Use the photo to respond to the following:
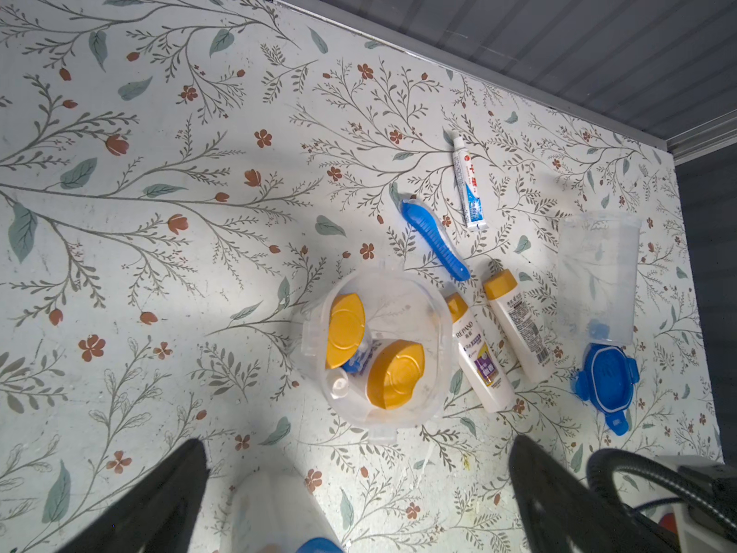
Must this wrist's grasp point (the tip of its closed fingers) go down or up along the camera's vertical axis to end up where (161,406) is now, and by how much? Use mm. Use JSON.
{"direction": "down", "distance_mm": 41}

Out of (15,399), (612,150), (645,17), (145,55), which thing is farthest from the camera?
(612,150)

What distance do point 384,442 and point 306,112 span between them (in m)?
0.311

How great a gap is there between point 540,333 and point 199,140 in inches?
15.46

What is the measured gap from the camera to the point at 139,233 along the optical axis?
0.236 metres

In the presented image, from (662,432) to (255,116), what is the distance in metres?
0.646

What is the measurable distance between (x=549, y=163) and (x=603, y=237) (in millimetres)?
138

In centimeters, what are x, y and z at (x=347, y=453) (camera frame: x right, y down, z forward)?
(-2.0, 14.8, 27.6)

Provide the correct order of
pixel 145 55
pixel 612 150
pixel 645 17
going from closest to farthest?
1. pixel 145 55
2. pixel 645 17
3. pixel 612 150

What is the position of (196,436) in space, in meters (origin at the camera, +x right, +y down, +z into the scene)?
(-0.133, 0.116, 0.232)

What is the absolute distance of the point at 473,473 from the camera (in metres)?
0.325

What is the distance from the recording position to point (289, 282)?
0.912ft

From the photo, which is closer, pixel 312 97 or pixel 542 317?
pixel 312 97

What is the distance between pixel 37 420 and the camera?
196 mm

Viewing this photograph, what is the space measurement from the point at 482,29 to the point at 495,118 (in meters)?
0.103

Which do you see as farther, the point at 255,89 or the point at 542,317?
the point at 542,317

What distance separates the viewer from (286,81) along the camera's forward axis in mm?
306

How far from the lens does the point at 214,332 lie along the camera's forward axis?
24.7 cm

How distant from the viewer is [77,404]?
0.206m

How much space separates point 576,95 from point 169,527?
66.4 cm

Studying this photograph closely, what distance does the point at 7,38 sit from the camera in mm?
219

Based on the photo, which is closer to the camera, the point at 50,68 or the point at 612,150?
the point at 50,68

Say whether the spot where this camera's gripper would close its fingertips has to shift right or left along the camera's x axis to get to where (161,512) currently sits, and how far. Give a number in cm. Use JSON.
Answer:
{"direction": "left", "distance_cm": 4.5}

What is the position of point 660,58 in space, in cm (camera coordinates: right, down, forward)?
(39.9, -28.0, 44.6)

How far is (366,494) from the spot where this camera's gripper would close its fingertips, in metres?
0.225

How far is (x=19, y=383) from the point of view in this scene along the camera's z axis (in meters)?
0.195

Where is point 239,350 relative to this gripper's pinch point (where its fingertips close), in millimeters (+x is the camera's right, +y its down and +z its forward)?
(-104, 8, 158)
